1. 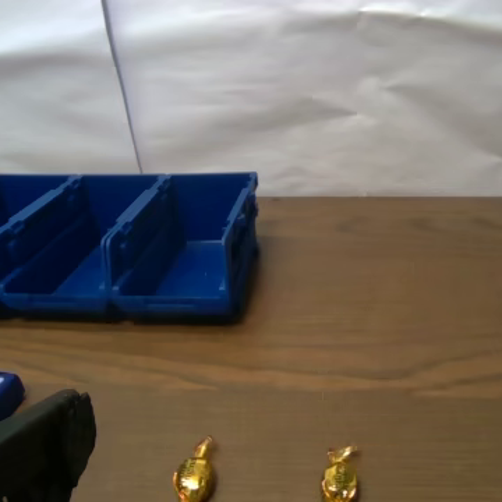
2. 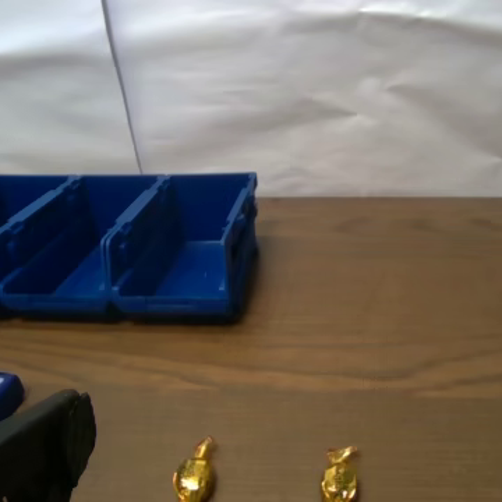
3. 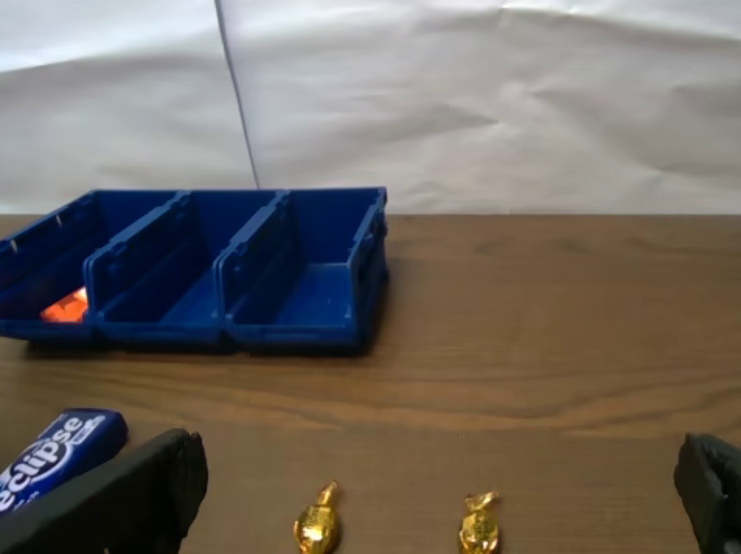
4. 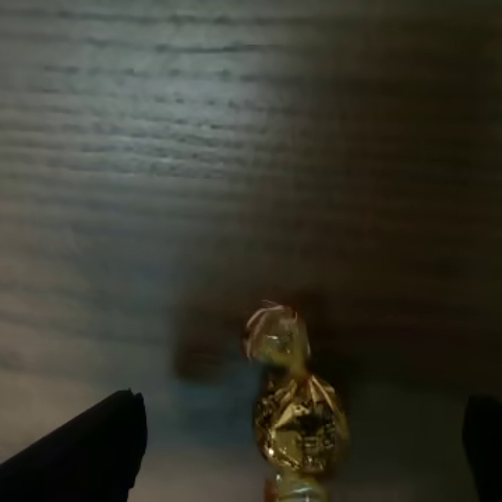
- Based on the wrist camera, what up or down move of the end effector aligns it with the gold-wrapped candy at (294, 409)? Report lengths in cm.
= down: 0.5
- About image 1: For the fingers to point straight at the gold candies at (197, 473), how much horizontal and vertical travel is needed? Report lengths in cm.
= left: 6.7, down: 16.0
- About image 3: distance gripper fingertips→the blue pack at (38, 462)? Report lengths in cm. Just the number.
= 29.7
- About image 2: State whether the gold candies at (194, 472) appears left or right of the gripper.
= left
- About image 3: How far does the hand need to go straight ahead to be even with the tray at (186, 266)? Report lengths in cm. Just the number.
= 34.4
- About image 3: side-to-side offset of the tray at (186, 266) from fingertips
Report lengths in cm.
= left: 24.9
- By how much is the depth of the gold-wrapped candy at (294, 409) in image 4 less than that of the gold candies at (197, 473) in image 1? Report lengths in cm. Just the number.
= 15.8
